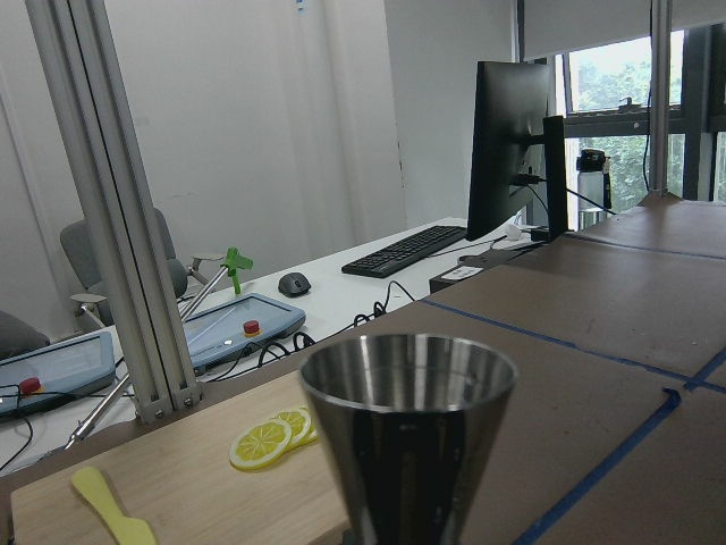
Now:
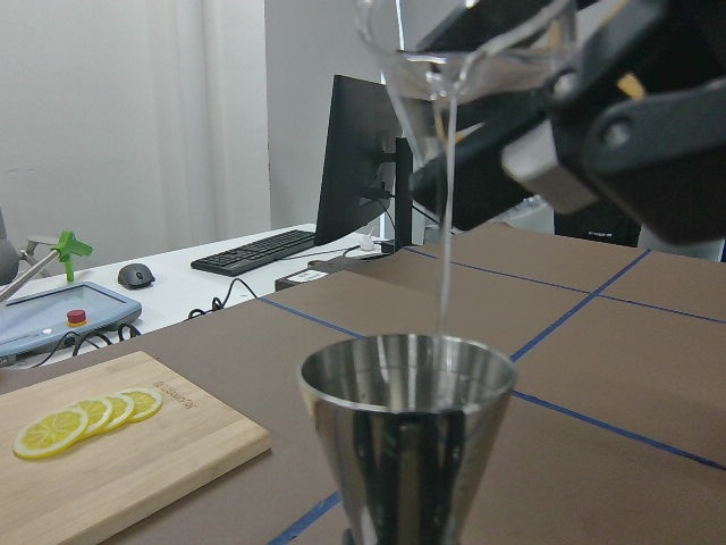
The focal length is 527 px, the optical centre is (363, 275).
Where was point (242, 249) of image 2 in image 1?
[387, 250]
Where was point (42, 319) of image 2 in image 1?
[221, 331]
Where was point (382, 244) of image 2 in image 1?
[532, 232]
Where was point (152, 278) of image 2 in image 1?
[309, 285]
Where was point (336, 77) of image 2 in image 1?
[479, 64]
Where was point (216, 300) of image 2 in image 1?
[377, 304]
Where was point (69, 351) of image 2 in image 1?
[251, 360]
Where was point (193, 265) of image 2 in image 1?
[343, 269]
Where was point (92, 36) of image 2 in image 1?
[230, 65]
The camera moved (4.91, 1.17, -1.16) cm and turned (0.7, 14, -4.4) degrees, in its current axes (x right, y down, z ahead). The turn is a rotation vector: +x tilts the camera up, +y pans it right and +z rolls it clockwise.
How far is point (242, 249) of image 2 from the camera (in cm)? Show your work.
In image 1: (387, 250)
Lens distortion: small
With the camera's turn undone = (387, 250) rotated by (-0.7, -14, 4.4) degrees = (259, 253)
Parallax in x = 259 - 242 = 17 px
Pixels from centre = 259 - 363 = -104 px
Depth = (focal length · move right - pixels from centre · move ahead) / parallax = (527 · 4.91 - (-104) · (-1.16)) / 17 = (2587.57 - 120.64) / 17 = 2466.93 / 17 = 145.1 cm
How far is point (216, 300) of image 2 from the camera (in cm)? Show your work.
In image 1: (377, 304)
Lens distortion: small
With the camera's turn undone = (377, 304) rotated by (-0.7, -14, 4.4) degrees = (244, 307)
Parallax in x = 244 - 216 = 28 px
Pixels from centre = 244 - 363 = -119 px
Depth = (focal length · move right - pixels from centre · move ahead) / parallax = (527 · 4.91 - (-119) · (-1.16)) / 28 = (2587.57 - 138.04) / 28 = 2449.53 / 28 = 87.5 cm
